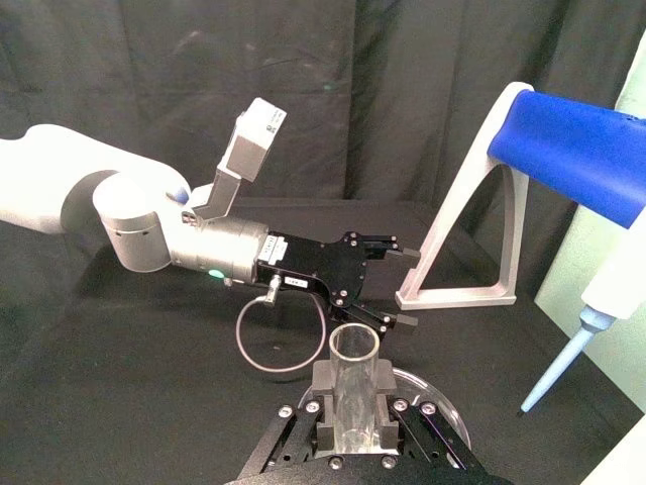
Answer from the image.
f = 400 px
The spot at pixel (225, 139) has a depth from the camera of 0.74 meters.
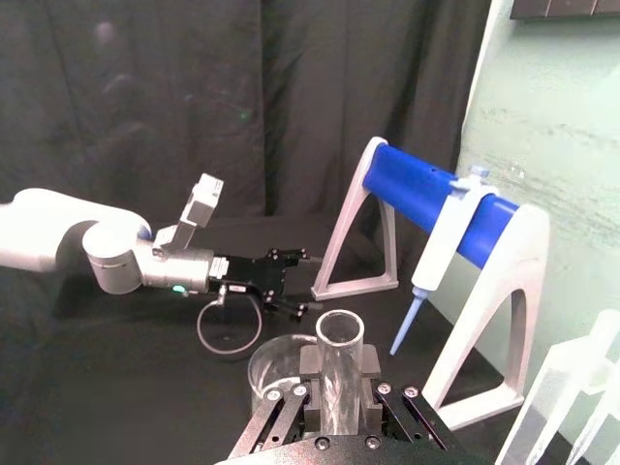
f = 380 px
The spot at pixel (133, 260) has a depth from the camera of 0.47 meters.
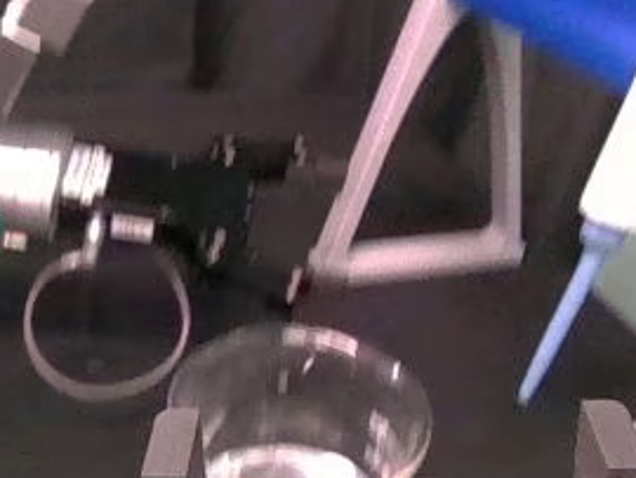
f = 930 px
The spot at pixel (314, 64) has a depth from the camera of 0.96 meters.
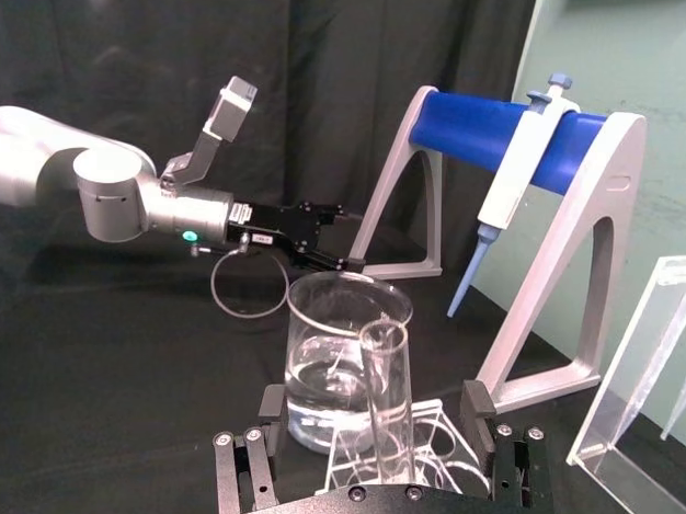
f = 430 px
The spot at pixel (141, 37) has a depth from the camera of 0.72 meters.
